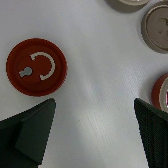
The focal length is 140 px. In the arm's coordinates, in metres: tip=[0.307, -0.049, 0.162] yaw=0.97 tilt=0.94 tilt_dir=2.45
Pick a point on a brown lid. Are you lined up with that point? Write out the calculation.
Brown lid: at (166, 26)
Going straight down, the gripper lands at: (86, 97)
Offset right in the picture ≈ 0.186 m
Offset up in the picture ≈ 0.162 m
Picture right, in the arm's axes = (cos(yaw), sin(yaw)) = (cos(0.97), sin(0.97)) = (0.565, 0.825)
Picture up, in the arm's axes = (-sin(yaw), cos(yaw)) = (-0.825, 0.565)
Move = offset right × picture right + offset up × picture up = 0.186 × (0.565, 0.825) + 0.162 × (-0.825, 0.565) = (-0.029, 0.245) m
Goal = tip + move = (0.307, -0.049) + (-0.029, 0.245) = (0.278, 0.196) m
Distance to move = √((-0.029)² + 0.245²) = 0.247 m
Lined up (within 0.02 m)? 0.247 ≥ 0.02, so no
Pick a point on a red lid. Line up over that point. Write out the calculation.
Red lid: at (36, 66)
Going straight down, the gripper lands at: (86, 97)
Offset right in the picture ≈ -0.098 m
Offset up in the picture ≈ 0.061 m
Picture right, in the arm's axes = (cos(yaw), sin(yaw)) = (cos(0.97), sin(0.97)) = (0.565, 0.825)
Picture up, in the arm's axes = (-sin(yaw), cos(yaw)) = (-0.825, 0.565)
Move = offset right × picture right + offset up × picture up = -0.098 × (0.565, 0.825) + 0.061 × (-0.825, 0.565) = (-0.106, -0.046) m
Goal = tip + move = (0.307, -0.049) + (-0.106, -0.046) = (0.201, -0.095) m
Distance to move = √((-0.106)² + (-0.046)²) = 0.116 m
Lined up to begin with (within 0.02 m)? 0.116 ≥ 0.02, so no
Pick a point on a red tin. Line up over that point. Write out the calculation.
Red tin: at (157, 92)
Going straight down, the gripper lands at: (86, 97)
Offset right in the picture ≈ 0.146 m
Offset up in the picture ≈ 0.008 m
Picture right, in the arm's axes = (cos(yaw), sin(yaw)) = (cos(0.97), sin(0.97)) = (0.565, 0.825)
Picture up, in the arm's axes = (-sin(yaw), cos(yaw)) = (-0.825, 0.565)
Move = offset right × picture right + offset up × picture up = 0.146 × (0.565, 0.825) + 0.008 × (-0.825, 0.565) = (0.076, 0.125) m
Goal = tip + move = (0.307, -0.049) + (0.076, 0.125) = (0.383, 0.076) m
Distance to move = √(0.076² + 0.125²) = 0.146 m
Lined up to begin with (within 0.02 m)? 0.146 ≥ 0.02, so no
